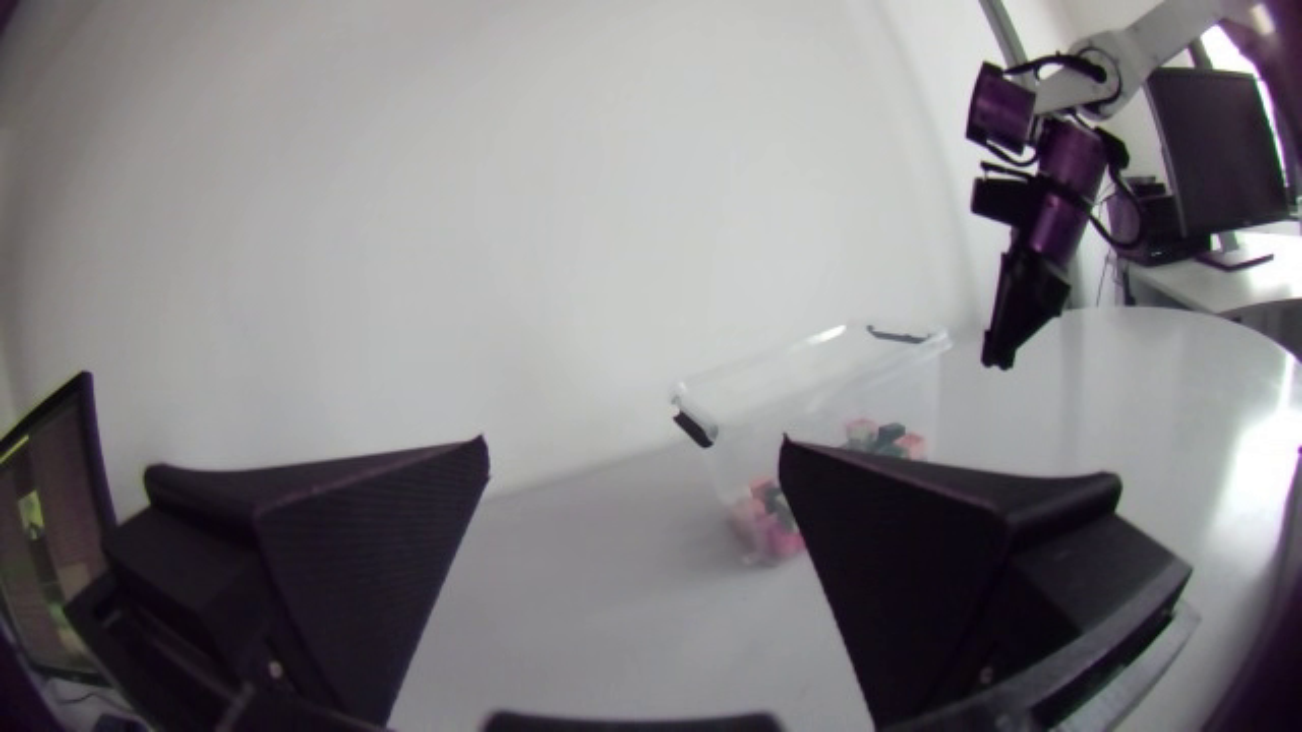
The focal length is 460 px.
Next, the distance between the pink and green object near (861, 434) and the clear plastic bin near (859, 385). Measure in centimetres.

6.0 centimeters

